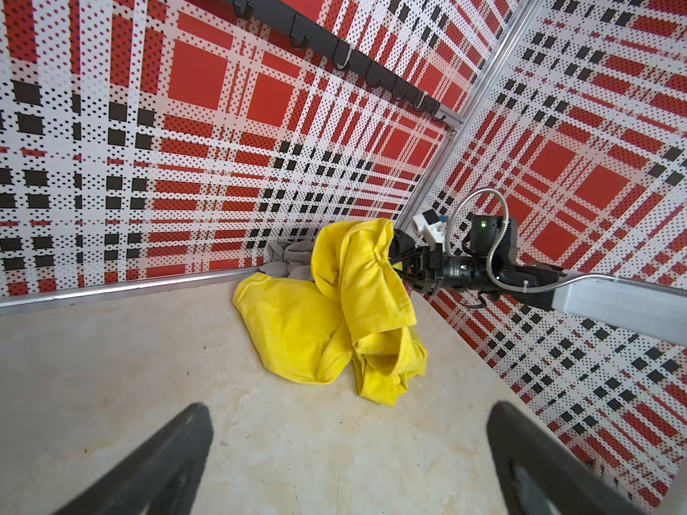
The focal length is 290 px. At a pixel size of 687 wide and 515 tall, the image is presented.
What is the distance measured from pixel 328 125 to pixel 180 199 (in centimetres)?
30.8

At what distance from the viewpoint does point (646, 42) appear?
568mm

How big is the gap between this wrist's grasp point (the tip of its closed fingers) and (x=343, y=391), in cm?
46.7

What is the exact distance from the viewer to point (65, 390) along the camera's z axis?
362 mm

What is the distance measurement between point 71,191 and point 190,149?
0.17 metres

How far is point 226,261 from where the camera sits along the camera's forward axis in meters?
0.67

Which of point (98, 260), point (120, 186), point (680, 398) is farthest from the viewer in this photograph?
point (680, 398)

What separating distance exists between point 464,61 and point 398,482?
83.2 cm

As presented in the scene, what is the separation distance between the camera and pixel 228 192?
55.5cm

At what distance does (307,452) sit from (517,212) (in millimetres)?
714

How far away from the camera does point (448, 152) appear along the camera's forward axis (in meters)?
0.85

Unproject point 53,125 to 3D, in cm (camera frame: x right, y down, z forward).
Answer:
(-34.9, -14.9, 35.0)

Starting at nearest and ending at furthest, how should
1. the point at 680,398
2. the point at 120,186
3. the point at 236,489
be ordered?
1. the point at 236,489
2. the point at 120,186
3. the point at 680,398

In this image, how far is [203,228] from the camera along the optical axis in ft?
1.89

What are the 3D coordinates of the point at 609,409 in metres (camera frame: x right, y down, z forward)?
(0.611, 0.326, 0.655)

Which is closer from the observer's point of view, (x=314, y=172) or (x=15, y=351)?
(x=15, y=351)

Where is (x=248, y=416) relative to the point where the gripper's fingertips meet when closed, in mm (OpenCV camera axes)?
(-140, 170, 334)

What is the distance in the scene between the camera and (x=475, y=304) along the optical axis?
0.84 m

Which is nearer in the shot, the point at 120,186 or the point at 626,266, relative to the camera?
the point at 120,186

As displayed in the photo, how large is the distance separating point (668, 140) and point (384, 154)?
1.855ft

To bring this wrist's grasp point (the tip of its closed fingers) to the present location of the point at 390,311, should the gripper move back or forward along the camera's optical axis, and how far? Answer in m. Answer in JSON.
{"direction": "forward", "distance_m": 0.368}

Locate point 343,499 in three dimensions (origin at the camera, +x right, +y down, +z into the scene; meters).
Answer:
(0.000, 0.312, 0.401)

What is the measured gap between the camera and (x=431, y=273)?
486mm

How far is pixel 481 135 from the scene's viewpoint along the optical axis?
796 millimetres

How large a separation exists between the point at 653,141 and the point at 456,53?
437 millimetres

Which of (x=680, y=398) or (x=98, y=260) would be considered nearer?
(x=98, y=260)

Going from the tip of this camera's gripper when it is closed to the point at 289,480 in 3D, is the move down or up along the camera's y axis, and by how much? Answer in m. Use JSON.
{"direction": "down", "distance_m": 0.229}
